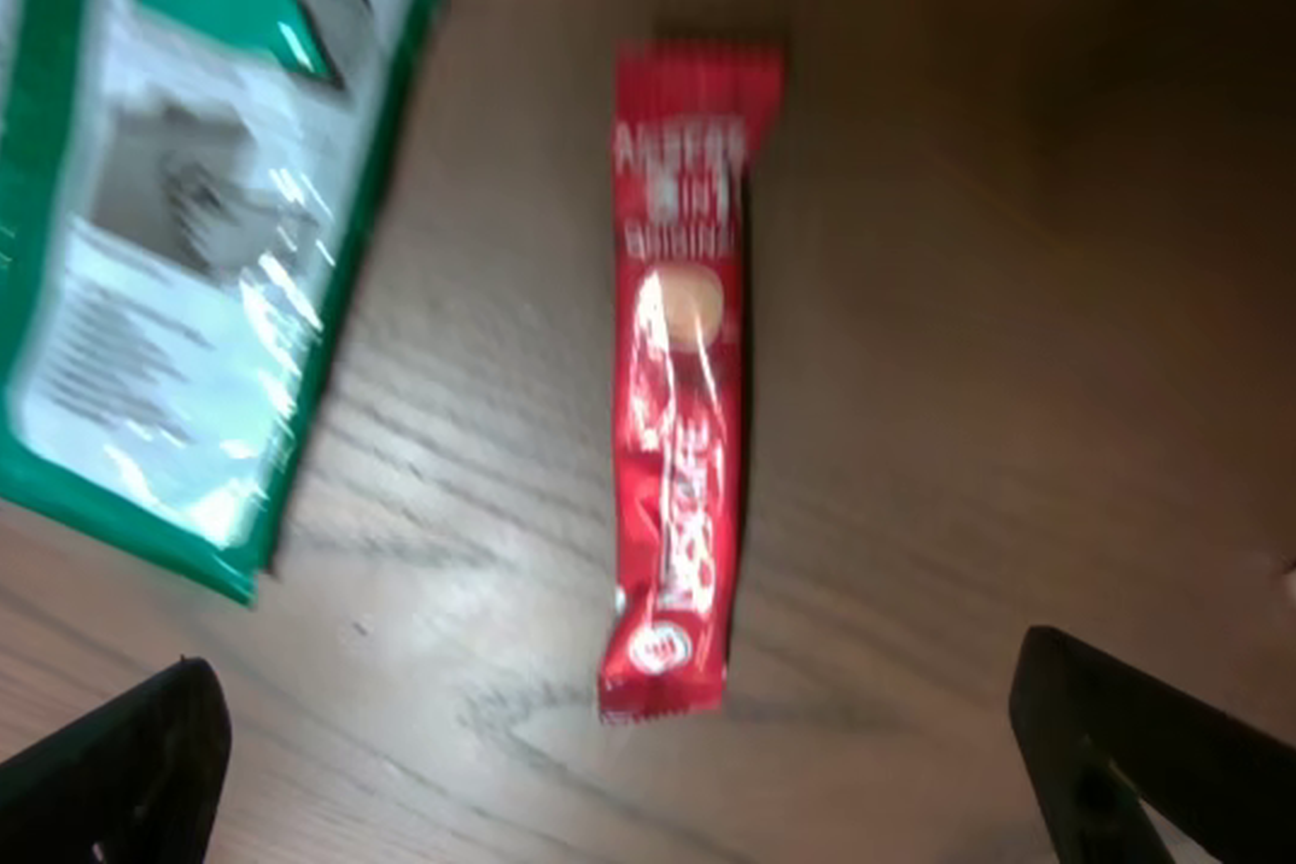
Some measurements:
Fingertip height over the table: 9.9cm.
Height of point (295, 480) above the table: 0.0cm.
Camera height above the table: 17.8cm.
